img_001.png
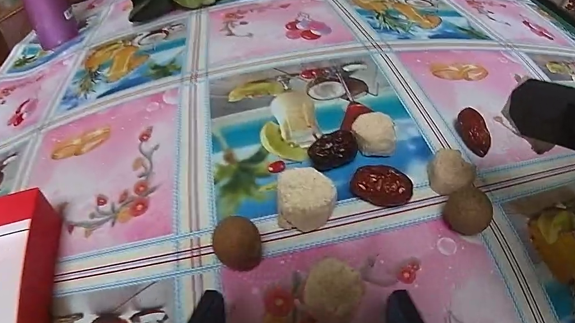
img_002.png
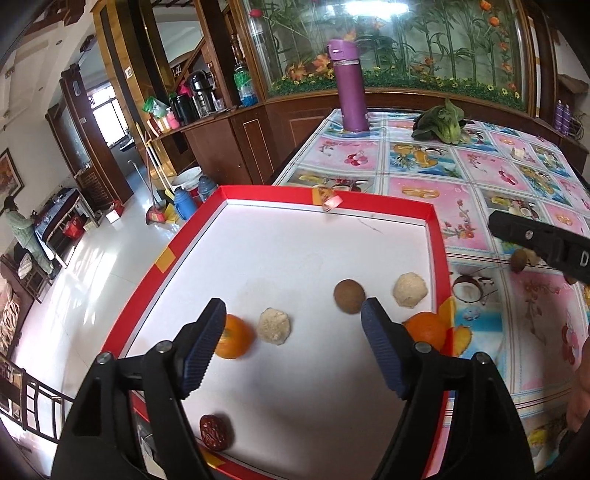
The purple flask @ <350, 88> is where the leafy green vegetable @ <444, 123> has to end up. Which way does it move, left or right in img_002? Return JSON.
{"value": "left"}
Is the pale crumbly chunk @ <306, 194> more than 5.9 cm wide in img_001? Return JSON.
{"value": false}
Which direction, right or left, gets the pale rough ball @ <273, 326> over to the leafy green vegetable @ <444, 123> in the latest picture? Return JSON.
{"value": "right"}
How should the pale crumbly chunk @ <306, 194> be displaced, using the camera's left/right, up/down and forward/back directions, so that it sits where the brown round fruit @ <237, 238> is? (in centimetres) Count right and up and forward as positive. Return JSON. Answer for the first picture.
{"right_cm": -2.7, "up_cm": -1.8, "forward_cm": -1.5}
